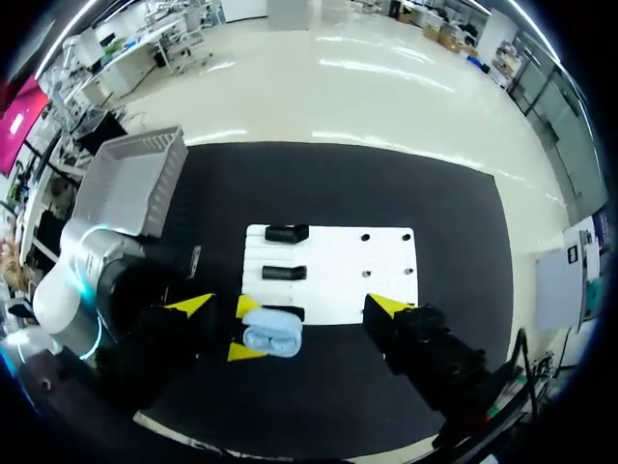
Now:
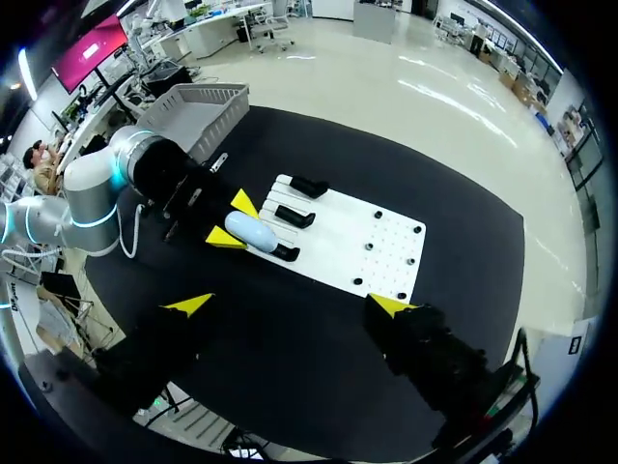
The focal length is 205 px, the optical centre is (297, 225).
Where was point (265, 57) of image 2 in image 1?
[186, 77]
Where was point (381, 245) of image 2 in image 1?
[377, 265]
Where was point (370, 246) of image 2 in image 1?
[367, 272]
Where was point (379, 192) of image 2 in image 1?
[357, 212]
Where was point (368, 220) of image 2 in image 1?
[357, 247]
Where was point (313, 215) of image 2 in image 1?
[303, 268]
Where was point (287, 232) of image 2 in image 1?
[280, 288]
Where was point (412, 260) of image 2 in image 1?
[410, 269]
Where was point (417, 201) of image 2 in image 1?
[397, 206]
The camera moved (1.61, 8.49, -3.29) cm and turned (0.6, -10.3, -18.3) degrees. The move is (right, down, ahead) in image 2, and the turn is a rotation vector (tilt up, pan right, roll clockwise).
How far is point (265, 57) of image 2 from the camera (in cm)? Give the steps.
Same point in image 1: (186, 77)
Lens distortion: too large to triangulate
Estimated depth ≈ 203.6 cm
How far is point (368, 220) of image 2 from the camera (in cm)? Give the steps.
Same point in image 1: (357, 247)
Lens distortion: small
Without the rotation = (357, 247) rotated by (-0.6, 10.3, 18.3) degrees = (388, 276)
Parallax in y = 276 - 220 = 56 px
Pixels from centre = 276 - 225 = 51 px
Depth = (focal length * move down - pixels from centre * move ahead) / parallax = (205 * 8.49 - 51 * (-3.29)) / 56 = (1740.45 - (-167.79)) / 56 = 1908.24 / 56 = 34.1 cm
